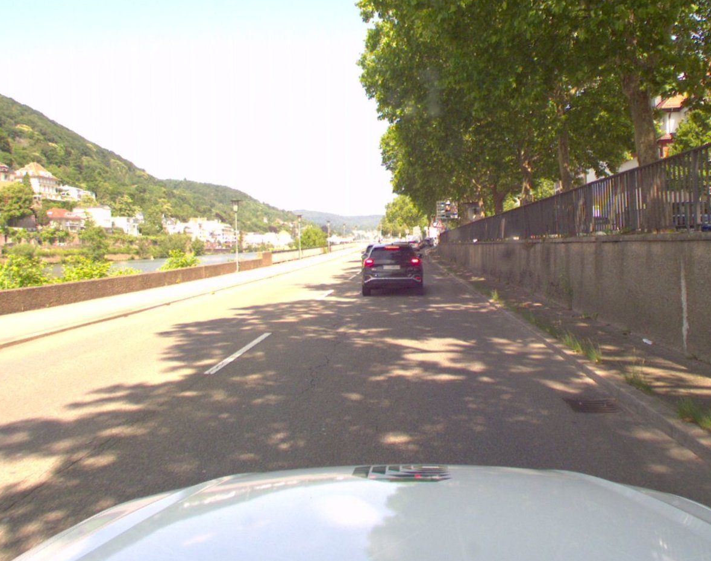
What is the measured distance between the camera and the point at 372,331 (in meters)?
10.1

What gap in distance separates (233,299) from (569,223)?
10026 mm

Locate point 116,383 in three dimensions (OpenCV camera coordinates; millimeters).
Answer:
(-2696, 1137, 6952)

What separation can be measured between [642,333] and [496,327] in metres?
2.74

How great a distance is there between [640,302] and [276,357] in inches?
202

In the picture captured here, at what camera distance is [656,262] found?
7.50m

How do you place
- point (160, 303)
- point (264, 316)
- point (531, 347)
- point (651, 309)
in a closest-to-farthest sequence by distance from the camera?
point (651, 309), point (531, 347), point (264, 316), point (160, 303)

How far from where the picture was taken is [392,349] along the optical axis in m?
8.38

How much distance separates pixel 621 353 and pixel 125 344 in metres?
7.70

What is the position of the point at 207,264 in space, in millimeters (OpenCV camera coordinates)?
(-7324, -846, 29944)

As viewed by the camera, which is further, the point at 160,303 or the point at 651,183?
the point at 160,303

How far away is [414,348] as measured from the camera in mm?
8429

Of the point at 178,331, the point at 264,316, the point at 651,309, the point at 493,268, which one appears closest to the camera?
the point at 651,309

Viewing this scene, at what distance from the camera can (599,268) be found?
981 cm

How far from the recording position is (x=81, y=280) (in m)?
19.0

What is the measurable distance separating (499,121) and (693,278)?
19736 millimetres

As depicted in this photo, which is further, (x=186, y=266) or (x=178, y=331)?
(x=186, y=266)

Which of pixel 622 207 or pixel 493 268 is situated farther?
pixel 493 268

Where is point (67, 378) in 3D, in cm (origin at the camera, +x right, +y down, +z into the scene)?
(-346, 115, 742)

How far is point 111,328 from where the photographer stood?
12.3 metres

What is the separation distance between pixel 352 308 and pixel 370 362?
6221 millimetres

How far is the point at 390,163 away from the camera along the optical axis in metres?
55.8

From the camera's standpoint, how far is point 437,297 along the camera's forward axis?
1623cm
